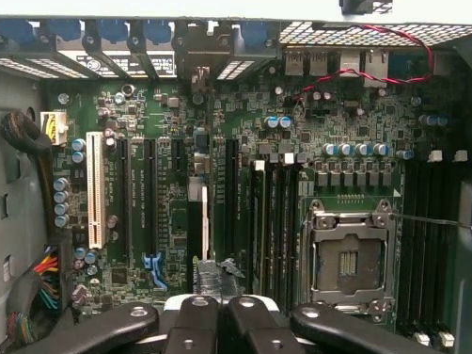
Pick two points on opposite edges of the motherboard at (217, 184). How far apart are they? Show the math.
Real size ≈ 27.6 cm
Endpoints: (54, 176), (405, 195)
Apparent size = √((405 − 54)² + (195 − 176)²) = 352 px
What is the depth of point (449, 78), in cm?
28.6
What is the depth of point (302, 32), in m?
0.212
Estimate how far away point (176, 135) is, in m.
0.282
